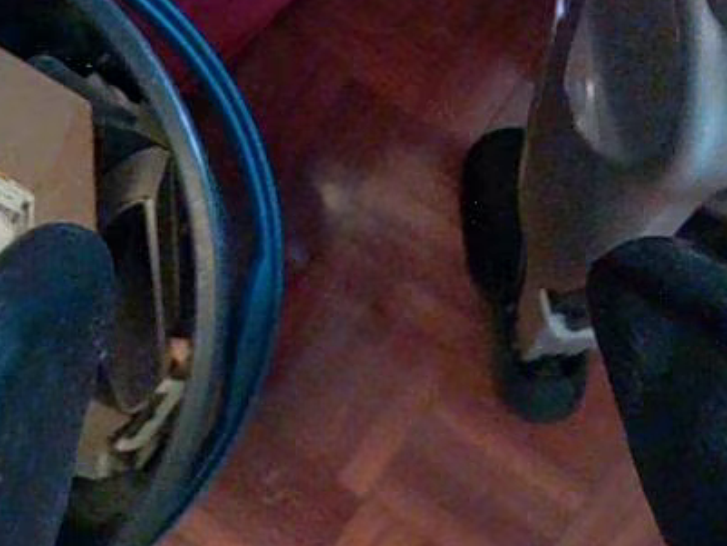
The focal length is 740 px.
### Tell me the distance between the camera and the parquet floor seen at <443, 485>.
approx. 54.0 cm

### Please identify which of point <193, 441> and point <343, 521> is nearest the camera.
point <193, 441>

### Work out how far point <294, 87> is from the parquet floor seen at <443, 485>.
approx. 30.6 cm

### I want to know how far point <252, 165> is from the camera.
approx. 32.6 cm

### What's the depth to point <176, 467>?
approx. 26.0 cm

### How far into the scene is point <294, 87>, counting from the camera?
approx. 52.8 cm

